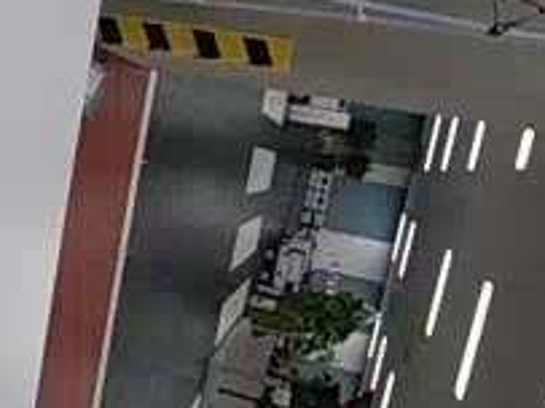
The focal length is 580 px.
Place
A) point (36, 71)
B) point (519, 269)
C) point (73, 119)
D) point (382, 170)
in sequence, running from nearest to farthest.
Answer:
point (36, 71), point (73, 119), point (519, 269), point (382, 170)

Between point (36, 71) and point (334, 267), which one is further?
point (334, 267)

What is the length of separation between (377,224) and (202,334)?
8.89m

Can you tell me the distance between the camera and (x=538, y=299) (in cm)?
493.9

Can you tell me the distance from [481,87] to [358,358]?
39.457 ft

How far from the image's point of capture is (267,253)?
31.931ft

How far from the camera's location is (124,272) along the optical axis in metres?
3.37

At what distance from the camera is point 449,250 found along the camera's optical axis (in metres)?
8.80

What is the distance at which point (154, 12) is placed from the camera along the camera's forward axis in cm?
204.9

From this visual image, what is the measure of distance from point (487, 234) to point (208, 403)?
373.7 centimetres

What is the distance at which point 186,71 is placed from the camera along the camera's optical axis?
103.08 inches

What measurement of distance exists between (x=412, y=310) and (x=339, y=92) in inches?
327.09

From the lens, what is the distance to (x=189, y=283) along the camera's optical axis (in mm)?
4993

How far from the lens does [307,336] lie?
890.6 cm

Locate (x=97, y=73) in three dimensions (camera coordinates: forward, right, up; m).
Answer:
(2.059, -0.634, 0.474)

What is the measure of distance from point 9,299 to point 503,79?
70.35 inches

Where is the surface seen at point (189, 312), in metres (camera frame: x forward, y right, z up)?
(5.219, -0.764, -0.992)

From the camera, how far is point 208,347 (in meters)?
6.41

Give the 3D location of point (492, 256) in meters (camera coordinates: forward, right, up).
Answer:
(6.494, 2.273, -0.560)

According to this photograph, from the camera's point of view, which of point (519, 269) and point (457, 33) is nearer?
point (457, 33)

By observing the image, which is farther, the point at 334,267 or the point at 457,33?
the point at 334,267

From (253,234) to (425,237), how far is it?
4.42 m

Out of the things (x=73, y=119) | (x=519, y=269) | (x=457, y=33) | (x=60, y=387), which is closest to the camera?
(x=73, y=119)
